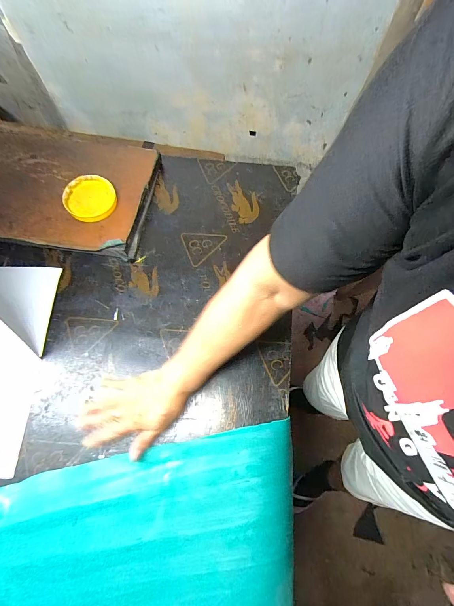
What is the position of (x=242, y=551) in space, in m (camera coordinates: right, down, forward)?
(0.020, 0.326, 0.379)

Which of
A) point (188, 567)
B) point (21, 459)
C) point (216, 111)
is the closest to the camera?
point (188, 567)

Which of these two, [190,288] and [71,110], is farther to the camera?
[71,110]

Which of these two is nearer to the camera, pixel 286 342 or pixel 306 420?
pixel 286 342

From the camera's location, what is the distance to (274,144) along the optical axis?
42.32 inches

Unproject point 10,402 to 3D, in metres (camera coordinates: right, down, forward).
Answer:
(-0.344, 0.158, 0.458)

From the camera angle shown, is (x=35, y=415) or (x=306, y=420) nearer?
(x=35, y=415)

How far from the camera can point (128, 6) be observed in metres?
0.792

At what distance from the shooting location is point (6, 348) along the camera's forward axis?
0.485 m

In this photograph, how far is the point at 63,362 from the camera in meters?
0.481

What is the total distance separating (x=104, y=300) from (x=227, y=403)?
0.286m

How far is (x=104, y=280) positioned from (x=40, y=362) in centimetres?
17.3

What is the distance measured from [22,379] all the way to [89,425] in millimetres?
146

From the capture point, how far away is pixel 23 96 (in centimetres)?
109.2

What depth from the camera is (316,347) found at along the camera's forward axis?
1.196 meters

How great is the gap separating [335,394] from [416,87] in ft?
1.776

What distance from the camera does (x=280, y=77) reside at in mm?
837

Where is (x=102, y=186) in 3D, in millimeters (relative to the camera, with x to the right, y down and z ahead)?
(-242, -225, 559)

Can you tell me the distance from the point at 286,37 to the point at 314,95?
174mm

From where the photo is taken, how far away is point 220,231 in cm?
57.0

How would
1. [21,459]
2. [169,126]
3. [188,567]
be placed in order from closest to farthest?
[188,567] < [21,459] < [169,126]

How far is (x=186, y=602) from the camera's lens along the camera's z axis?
361mm

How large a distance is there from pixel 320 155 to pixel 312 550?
143.5 centimetres
